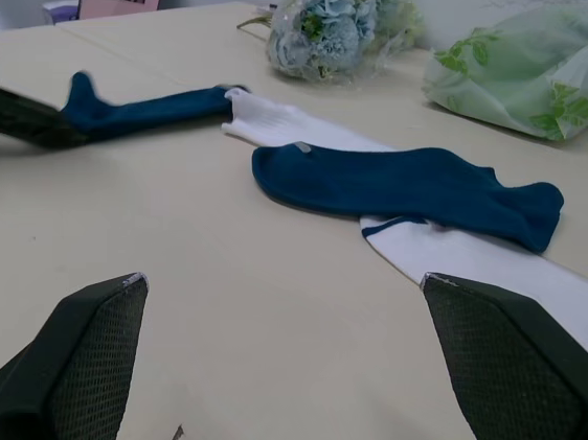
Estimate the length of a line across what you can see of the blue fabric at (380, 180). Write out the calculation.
Actual span: about 20.6 cm
Opposite edges: (254, 157), (558, 213)
Span in the image = sqrt((558 - 254)^2 + (213 - 157)^2) = 309 px
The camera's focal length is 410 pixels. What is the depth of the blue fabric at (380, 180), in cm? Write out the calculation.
Depth = focal length * actual span / span in the image = 410 * 20.6 / 309 = 27.3 cm
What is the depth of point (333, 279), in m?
0.218
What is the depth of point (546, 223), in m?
0.257
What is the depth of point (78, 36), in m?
0.578
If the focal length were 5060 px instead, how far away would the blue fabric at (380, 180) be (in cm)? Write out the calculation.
Depth = focal length * actual span / span in the image = 5060 * 20.6 / 309 = 337.3 cm
